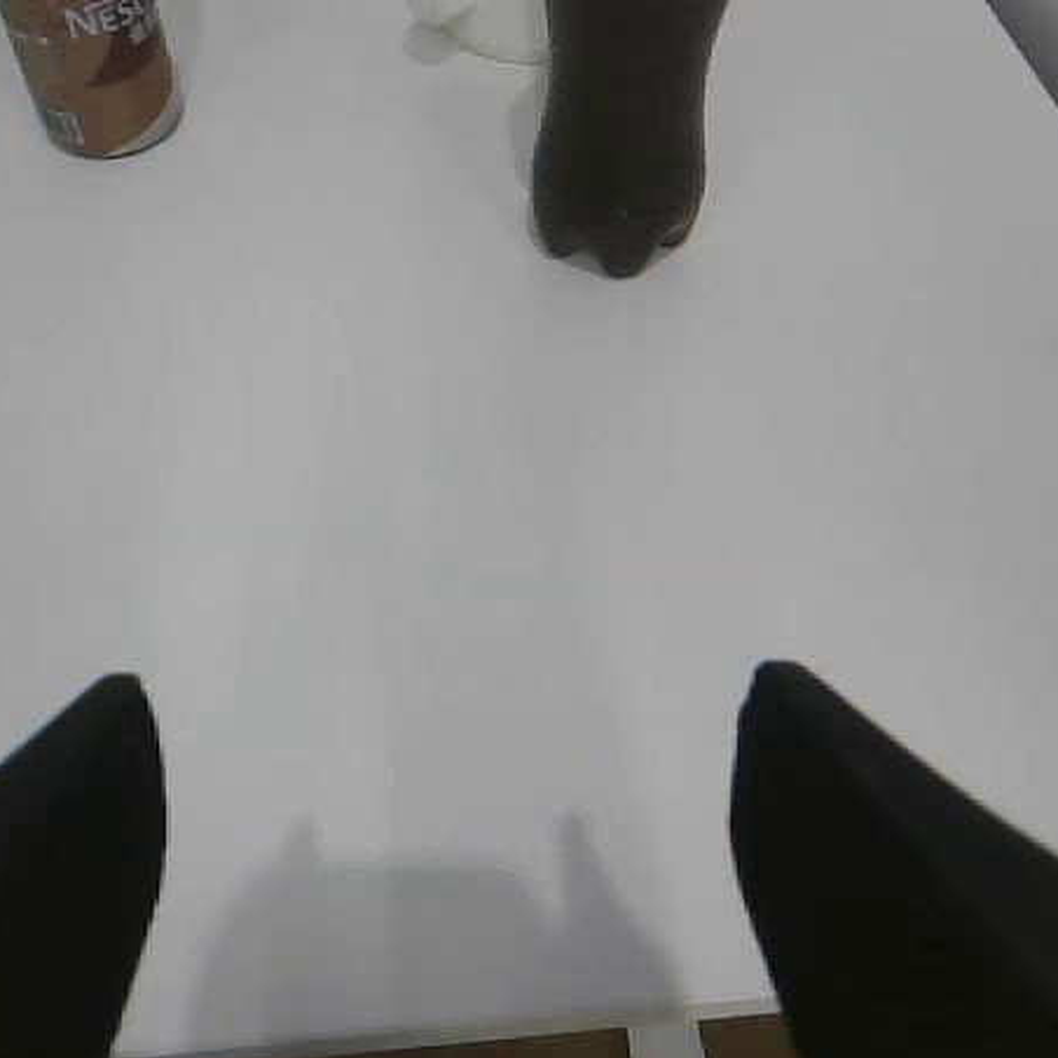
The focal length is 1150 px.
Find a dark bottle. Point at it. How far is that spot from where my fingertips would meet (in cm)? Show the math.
Where the fingertips would meet: pixel (452, 760), depth ≈ 12.1 cm
Dark bottle: pixel (616, 169), depth ≈ 36.1 cm
Forward = object depth − fingertip depth = 36.1 − 12.1 = 24.0 cm
Right of the fingertips ≈ 4.9 cm
Down from the fingertips ≈ -13.5 cm
Total distance = √(forward² + right² + down²) = √(24.0² + 4.9² + (-13.5)²) = 28.0 cm
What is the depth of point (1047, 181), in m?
0.420
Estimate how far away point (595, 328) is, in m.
0.385
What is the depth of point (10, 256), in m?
0.412
